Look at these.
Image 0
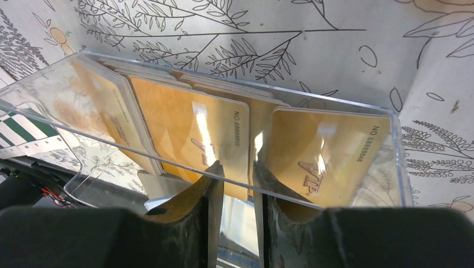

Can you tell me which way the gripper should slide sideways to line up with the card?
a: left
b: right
b
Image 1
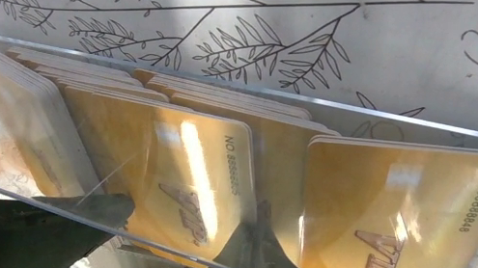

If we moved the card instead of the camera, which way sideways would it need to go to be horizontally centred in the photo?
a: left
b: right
a
